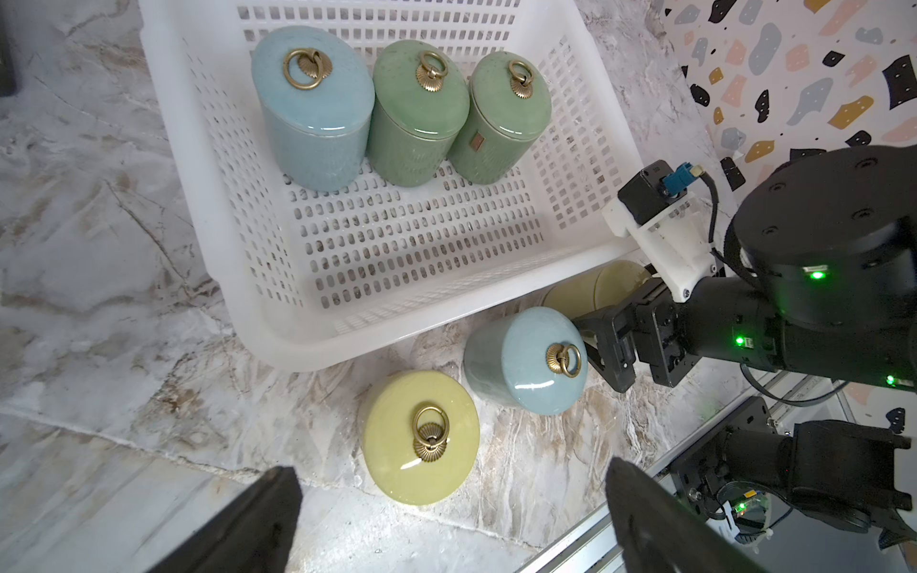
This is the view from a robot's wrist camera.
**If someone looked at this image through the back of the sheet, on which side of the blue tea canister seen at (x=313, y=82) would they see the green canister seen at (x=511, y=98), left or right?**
left

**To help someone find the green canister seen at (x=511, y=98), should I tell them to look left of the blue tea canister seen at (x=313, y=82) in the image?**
no

